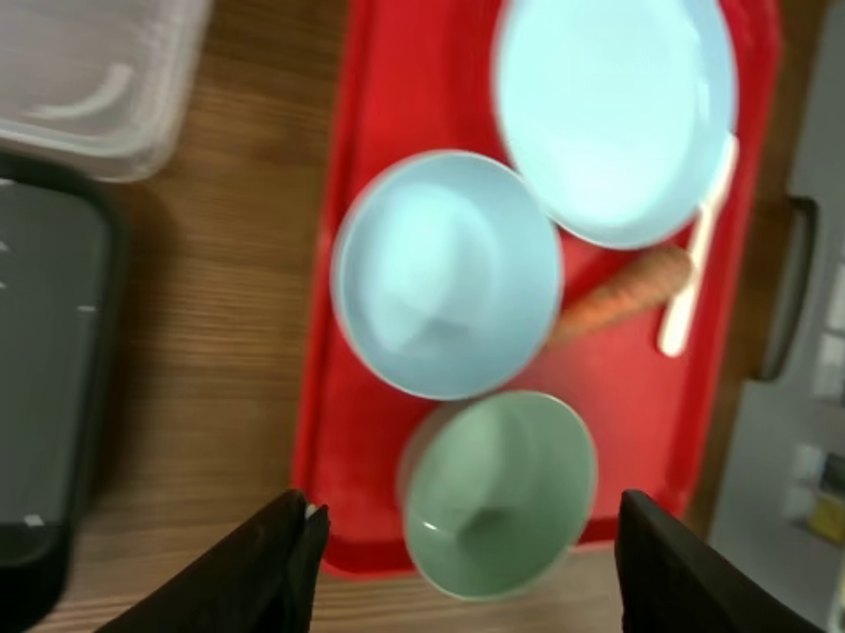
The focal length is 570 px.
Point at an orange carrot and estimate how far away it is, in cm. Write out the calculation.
Location: (653, 278)
Endpoints: (554, 344), (688, 255)
Apparent size = sqrt((688 - 554)**2 + (344 - 255)**2) = 161 px
Physical size ~ 10.5 cm
Depth = focal length * physical size / apparent size = 570 * 10.5 / 161 = 37.2 cm
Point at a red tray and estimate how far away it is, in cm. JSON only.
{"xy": [416, 97], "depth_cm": 30.1}
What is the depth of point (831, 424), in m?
0.407
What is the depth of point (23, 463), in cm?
24.5
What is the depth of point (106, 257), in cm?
24.9
